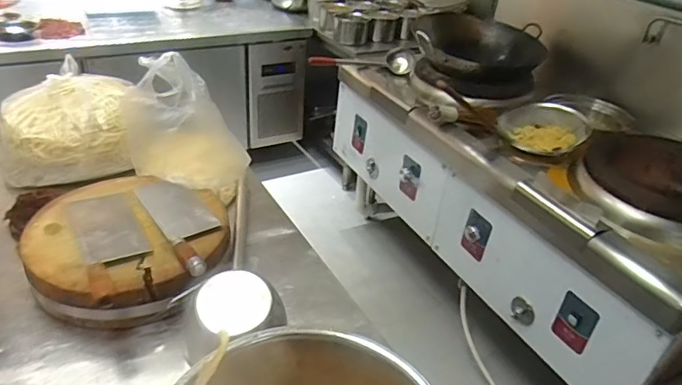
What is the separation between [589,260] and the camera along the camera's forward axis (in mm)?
1214

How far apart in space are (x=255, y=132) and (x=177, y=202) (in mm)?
1826

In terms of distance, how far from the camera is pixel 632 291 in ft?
3.696

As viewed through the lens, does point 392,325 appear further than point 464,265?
Yes

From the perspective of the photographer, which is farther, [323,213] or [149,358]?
[323,213]

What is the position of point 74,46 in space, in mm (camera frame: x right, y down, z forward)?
(-1226, -673, 2311)

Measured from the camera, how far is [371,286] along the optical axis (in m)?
2.257

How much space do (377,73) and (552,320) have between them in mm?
1212

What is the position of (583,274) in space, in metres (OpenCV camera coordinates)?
(0.599, 0.202, 1.237)

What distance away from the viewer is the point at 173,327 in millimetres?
884

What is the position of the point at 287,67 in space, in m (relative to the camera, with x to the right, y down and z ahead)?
(-0.294, -0.689, 2.782)

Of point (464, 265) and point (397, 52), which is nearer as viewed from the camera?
point (464, 265)

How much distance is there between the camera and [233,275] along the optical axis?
0.824 m

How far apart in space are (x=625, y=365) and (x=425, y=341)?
3.085 ft

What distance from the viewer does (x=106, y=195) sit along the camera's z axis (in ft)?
3.479

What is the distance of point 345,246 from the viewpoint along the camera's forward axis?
96.97 inches

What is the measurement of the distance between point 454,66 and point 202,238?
1299 millimetres

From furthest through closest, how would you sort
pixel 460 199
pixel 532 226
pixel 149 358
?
pixel 460 199 → pixel 532 226 → pixel 149 358

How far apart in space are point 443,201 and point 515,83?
0.610 m

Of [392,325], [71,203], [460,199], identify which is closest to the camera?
[71,203]

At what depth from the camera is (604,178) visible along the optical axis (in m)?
1.389

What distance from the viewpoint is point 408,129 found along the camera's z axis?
1.831 m

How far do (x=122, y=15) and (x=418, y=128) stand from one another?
1778mm
